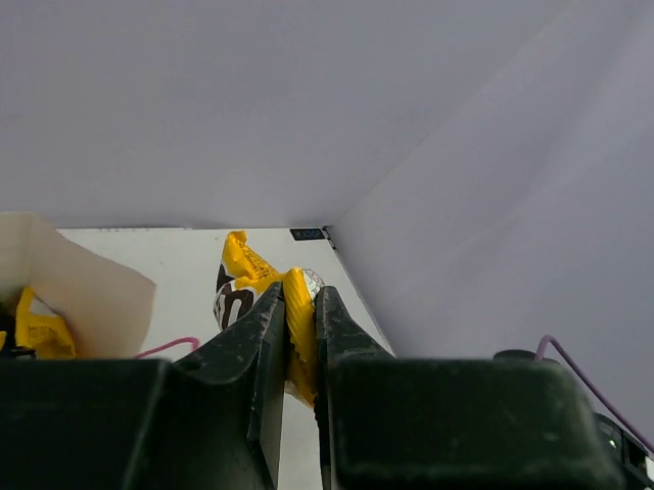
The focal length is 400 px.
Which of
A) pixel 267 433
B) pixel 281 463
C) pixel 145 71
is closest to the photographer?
pixel 267 433

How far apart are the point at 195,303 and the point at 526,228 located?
2.045ft

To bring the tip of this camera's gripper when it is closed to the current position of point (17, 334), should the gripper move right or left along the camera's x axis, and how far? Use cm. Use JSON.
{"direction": "left", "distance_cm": 25.7}

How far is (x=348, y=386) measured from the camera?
40mm

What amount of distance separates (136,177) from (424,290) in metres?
0.631

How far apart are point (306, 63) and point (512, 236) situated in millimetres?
512

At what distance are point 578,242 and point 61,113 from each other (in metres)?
0.807

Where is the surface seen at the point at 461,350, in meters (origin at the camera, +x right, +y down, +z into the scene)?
(0.305, 0.219, 0.859)

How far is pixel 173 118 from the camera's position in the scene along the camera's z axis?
525 millimetres

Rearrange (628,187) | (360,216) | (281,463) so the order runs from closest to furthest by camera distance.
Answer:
1. (281,463)
2. (628,187)
3. (360,216)

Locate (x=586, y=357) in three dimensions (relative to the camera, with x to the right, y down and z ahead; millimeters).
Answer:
(478, 195, 711)

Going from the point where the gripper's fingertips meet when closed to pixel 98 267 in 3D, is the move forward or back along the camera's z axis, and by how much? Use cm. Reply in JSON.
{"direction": "forward", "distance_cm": 18.8}

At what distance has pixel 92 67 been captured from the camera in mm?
418

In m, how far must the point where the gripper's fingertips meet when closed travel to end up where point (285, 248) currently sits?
0.748

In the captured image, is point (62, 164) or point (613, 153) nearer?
point (62, 164)

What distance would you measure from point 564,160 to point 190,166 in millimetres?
645

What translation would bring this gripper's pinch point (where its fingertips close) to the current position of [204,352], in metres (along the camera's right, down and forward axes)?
(-0.018, 0.005, -0.066)

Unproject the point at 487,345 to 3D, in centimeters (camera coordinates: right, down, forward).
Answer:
(34.7, 19.9, 82.1)

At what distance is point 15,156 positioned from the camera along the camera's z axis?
46.6 centimetres

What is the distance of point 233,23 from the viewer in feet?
1.467

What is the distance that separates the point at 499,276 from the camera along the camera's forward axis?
0.800 metres

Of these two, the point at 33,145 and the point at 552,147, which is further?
the point at 552,147

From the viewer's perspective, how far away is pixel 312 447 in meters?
0.647

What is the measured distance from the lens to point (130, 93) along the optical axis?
0.463 m

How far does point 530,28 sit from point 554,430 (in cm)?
86.5

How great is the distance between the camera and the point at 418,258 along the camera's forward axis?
911 mm

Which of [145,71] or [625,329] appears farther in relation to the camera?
[625,329]
